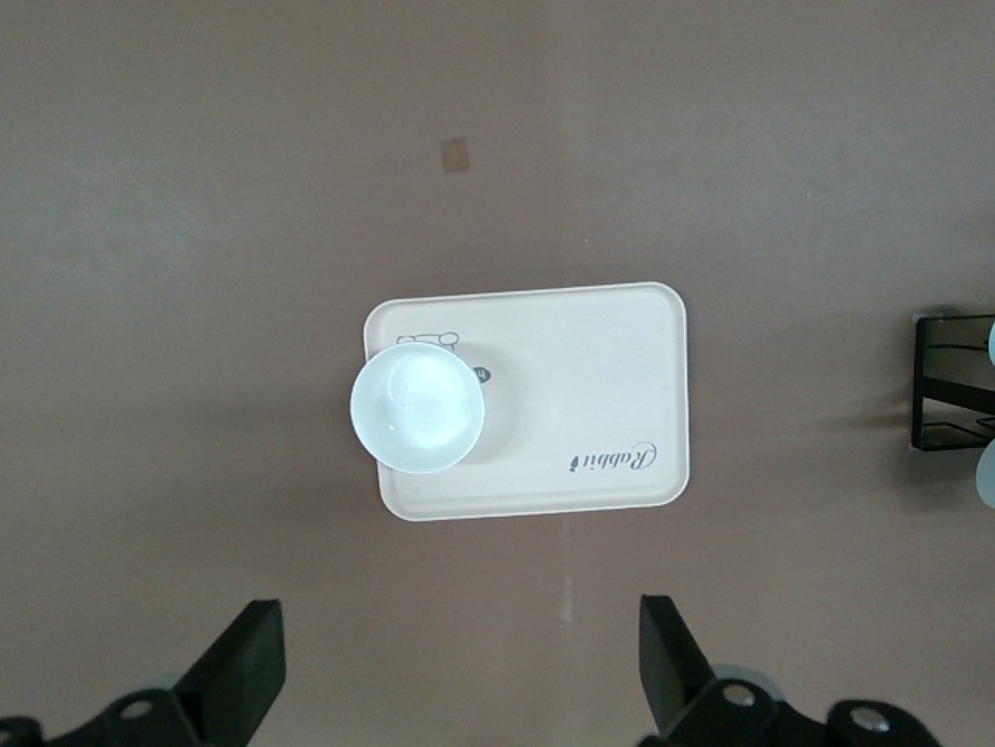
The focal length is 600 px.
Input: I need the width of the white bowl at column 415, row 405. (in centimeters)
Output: 12.0 centimeters
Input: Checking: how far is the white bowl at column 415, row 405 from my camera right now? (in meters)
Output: 0.574 meters
